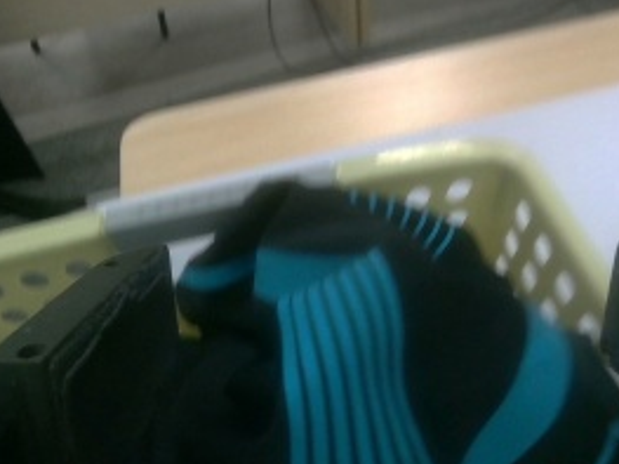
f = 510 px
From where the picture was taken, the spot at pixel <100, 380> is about 2.8 in away.
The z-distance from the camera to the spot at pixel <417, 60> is 14.6 in.
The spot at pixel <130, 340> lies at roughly 3.1 in from the camera.
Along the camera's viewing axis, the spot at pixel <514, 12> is 58.7 in out.
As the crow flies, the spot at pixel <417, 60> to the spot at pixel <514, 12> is 53.0 in.
